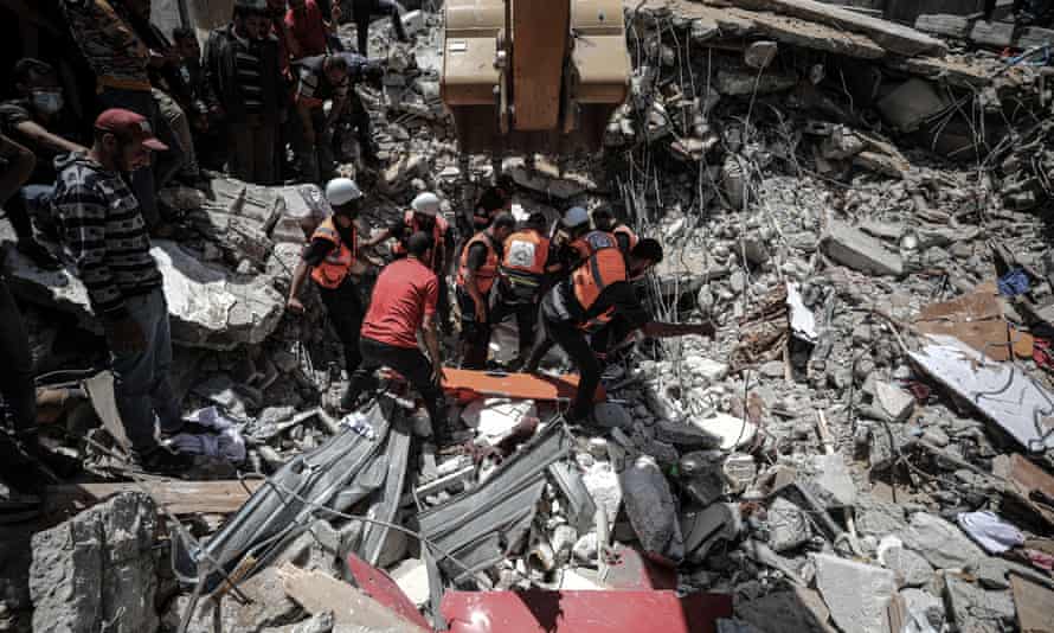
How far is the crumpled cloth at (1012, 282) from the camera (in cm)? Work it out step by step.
Edge pixels: (997, 282), (1031, 282)
True size: about 32.4 cm
Apparent size = 1031 - 997 = 34 px
Focal length: about 560 px
Depth = focal length * true size / apparent size = 560 * 32.4 / 34 = 533.6 cm
